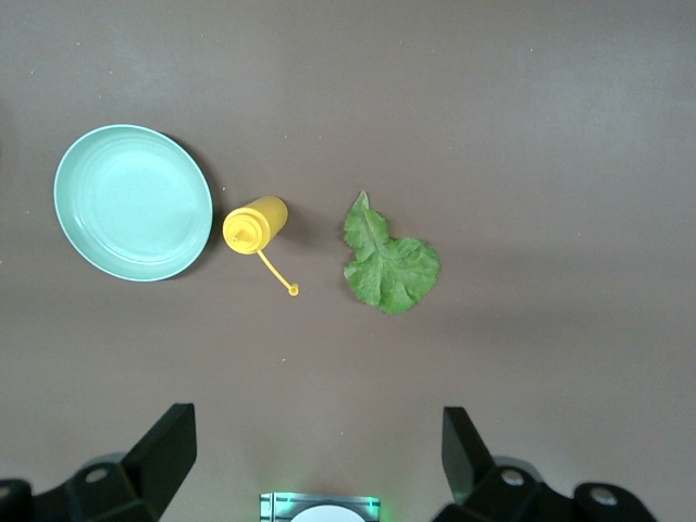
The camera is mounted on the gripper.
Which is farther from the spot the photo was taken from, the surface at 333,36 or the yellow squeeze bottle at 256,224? The surface at 333,36.
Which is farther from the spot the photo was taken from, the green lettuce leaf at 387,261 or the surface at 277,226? The green lettuce leaf at 387,261.
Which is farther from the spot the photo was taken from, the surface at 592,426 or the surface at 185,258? The surface at 592,426.
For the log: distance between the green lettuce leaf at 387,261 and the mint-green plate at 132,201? 13.5 inches.
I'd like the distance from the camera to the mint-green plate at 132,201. 21.5 inches.
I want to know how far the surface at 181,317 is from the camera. 23.4 inches.
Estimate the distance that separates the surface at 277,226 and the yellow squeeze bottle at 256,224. 2.9 inches.
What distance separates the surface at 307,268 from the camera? 22.7 inches.
